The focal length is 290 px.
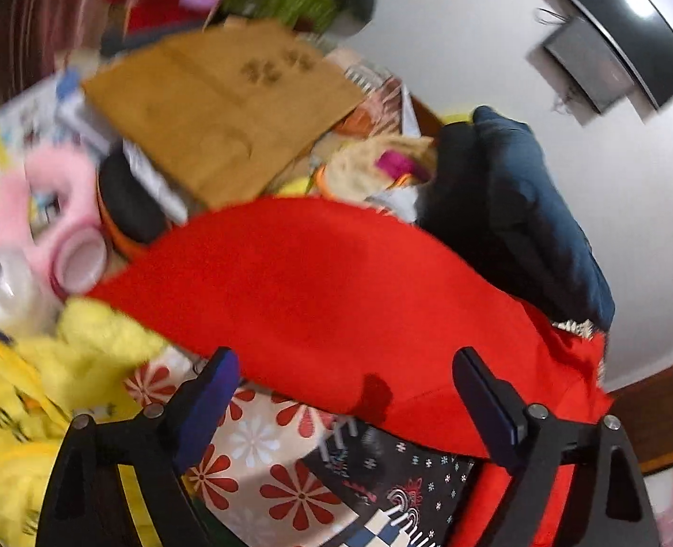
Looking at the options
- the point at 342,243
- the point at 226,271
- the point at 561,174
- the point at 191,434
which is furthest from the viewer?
the point at 561,174

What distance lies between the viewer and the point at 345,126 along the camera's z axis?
63.6 cm

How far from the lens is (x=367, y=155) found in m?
0.409

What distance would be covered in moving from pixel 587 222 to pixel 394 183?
1.402 m

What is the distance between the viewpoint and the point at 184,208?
305 millimetres

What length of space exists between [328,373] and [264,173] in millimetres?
280

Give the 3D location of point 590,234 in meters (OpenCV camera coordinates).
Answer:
(1.335, -0.205, 1.094)

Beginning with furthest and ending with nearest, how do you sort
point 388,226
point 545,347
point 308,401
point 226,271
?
point 545,347
point 388,226
point 226,271
point 308,401

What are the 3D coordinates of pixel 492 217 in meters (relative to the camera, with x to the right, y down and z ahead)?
(0.148, -0.053, 0.247)

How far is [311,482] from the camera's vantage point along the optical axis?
11.7 cm

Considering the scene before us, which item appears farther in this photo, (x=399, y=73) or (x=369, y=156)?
(x=399, y=73)

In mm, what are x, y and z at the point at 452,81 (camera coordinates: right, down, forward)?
(529, -892, 1067)

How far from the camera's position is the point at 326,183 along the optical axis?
0.316 meters

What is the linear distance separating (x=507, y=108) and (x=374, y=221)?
1.308 metres

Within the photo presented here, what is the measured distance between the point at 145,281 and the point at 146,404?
0.070 m

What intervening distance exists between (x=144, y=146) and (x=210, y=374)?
303mm

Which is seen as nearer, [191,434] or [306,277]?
[191,434]

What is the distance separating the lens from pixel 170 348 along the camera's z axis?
14.0cm

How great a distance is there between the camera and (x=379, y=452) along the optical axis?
5.23 inches

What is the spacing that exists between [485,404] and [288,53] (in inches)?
25.79

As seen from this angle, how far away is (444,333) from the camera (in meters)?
0.190

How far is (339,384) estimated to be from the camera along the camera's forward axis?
140 mm

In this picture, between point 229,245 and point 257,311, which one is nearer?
point 257,311
